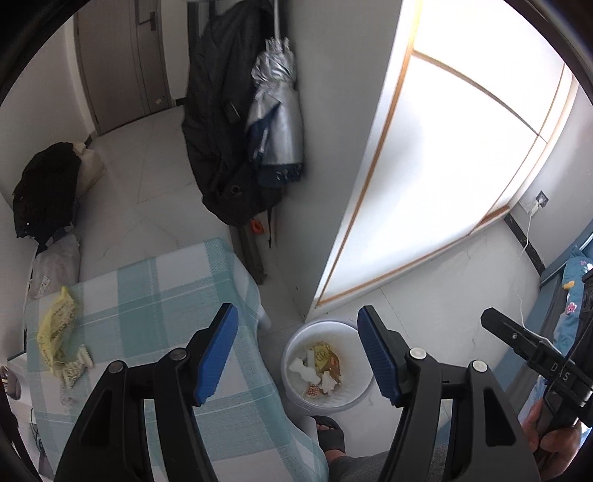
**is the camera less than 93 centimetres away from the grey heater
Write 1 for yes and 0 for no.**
Not in the image.

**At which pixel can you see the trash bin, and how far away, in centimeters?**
(x=348, y=399), 39.5 centimetres

